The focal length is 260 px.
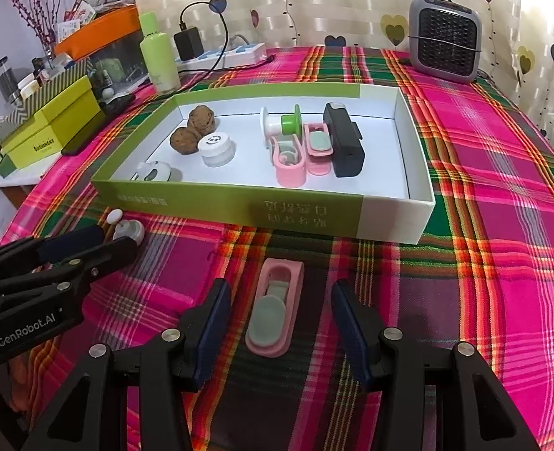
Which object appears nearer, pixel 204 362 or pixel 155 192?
pixel 204 362

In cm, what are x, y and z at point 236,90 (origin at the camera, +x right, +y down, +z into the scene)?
(-4.0, -13.4, 23.0)

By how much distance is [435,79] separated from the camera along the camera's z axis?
28.8 cm

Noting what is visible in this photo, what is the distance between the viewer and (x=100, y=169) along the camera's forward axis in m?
0.174

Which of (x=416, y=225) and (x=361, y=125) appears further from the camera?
(x=361, y=125)

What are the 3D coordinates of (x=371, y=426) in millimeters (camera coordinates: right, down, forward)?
(41, 88, 81)

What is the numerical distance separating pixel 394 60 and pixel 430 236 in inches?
14.80

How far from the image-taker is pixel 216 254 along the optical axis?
0.493 ft

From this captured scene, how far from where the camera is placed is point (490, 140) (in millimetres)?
184

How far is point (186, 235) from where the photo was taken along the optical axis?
0.535 feet

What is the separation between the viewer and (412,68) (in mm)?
319

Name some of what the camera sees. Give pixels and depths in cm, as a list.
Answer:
- plaid counter (489, 198): 14.1 cm
- pink clip (275, 308): 10.4 cm
- green box (310, 215): 13.4 cm

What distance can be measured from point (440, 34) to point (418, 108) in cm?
16.7

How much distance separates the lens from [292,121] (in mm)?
184

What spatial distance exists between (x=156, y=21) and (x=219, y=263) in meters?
0.395

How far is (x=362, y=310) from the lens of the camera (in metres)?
0.090

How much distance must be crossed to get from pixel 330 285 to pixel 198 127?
0.184 m

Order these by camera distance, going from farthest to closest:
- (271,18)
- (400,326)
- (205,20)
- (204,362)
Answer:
(205,20), (271,18), (400,326), (204,362)
